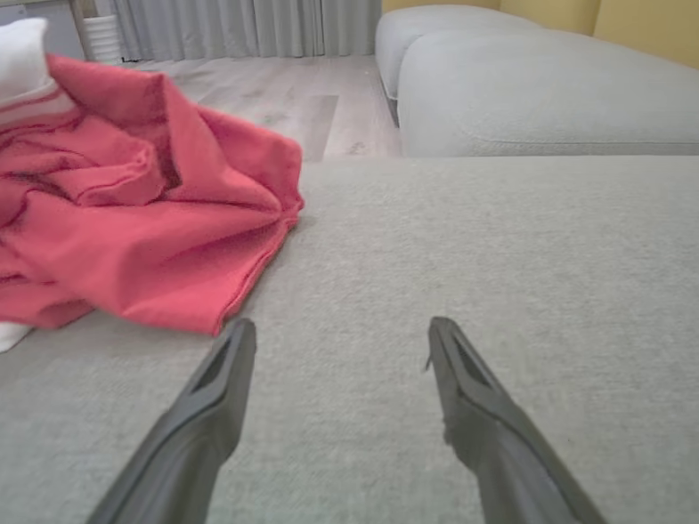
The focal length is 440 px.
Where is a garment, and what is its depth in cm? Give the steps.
Pixel: (25, 191)
Edge pixels: (27, 19), (56, 327)
Size in pixels = √((56 − 27)² + (327 − 19)²) = 309 px
True size ≈ 14.4 cm
Depth = focal length × true size ÷ size in pixels = 440 × 14.4 ÷ 309 = 20.5 cm
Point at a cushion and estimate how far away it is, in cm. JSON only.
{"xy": [543, 92], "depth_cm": 63.9}
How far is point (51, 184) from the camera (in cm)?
21.4
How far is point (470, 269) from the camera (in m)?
0.23
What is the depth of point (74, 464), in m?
0.16
